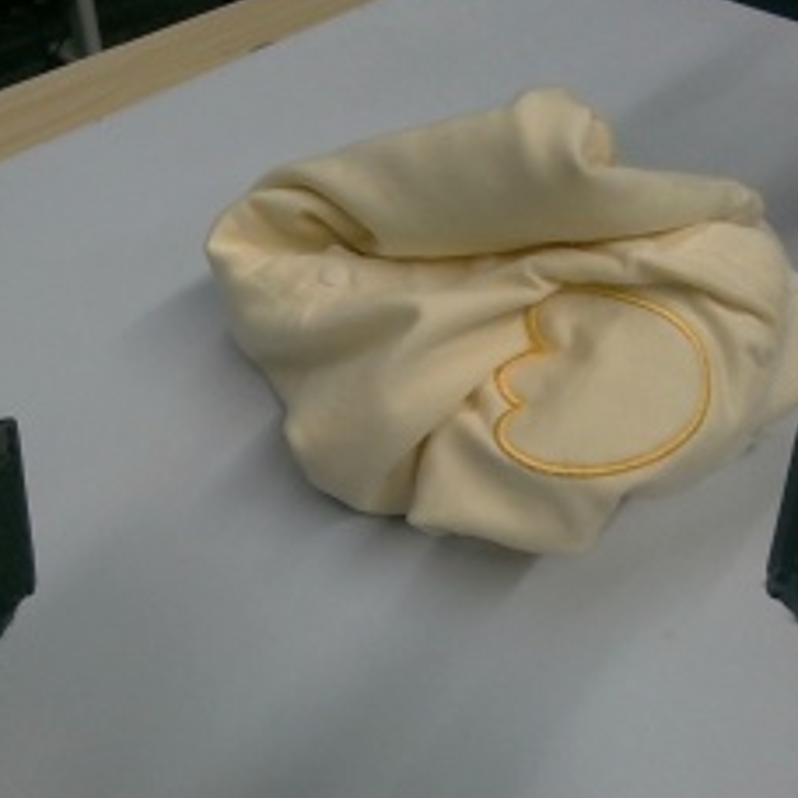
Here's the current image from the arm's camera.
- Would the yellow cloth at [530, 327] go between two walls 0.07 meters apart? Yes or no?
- No.
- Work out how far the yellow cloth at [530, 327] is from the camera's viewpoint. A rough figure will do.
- 21 centimeters.
